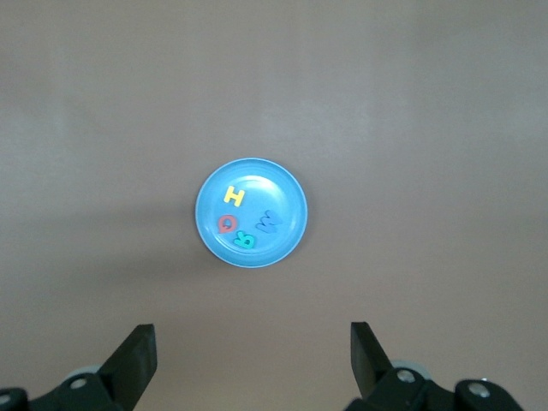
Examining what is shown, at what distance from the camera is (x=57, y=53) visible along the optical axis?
561 millimetres

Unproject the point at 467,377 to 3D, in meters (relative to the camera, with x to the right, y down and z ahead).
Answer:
(0.395, 0.351, 0.675)

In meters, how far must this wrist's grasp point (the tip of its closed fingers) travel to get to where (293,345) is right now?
0.530

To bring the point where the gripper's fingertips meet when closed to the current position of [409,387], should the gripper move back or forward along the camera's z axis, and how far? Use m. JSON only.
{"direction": "back", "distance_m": 0.066}

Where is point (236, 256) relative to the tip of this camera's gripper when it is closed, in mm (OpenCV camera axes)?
(-61, 31, 442)

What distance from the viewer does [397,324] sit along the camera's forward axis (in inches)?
25.71

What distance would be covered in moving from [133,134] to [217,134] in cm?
14.9

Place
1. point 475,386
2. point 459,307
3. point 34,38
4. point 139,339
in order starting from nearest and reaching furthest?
point 475,386 < point 139,339 < point 34,38 < point 459,307

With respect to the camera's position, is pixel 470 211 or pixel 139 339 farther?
pixel 470 211

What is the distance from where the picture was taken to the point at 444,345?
66.4 cm

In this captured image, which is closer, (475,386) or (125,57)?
(475,386)

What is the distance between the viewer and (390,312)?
2.129ft

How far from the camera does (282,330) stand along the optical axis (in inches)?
25.31

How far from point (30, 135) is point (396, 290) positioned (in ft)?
2.390

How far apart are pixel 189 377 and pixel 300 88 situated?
587 mm

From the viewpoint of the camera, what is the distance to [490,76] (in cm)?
60.3

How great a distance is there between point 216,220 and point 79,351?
368 mm

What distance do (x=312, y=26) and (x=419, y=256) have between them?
0.469m

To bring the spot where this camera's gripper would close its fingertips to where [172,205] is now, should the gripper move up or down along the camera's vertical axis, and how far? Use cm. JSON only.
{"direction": "up", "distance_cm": 6.1}

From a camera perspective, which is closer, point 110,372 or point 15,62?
point 110,372

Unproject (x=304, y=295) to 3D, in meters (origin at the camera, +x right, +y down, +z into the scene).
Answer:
(0.054, 0.171, 0.636)

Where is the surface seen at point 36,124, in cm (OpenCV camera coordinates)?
(-41.8, -14.4, 57.2)

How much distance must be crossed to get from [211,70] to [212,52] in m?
0.031

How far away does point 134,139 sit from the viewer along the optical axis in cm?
58.4

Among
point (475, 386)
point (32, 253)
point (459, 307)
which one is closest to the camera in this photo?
point (475, 386)

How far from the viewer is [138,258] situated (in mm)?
611

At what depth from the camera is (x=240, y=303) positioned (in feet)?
2.073
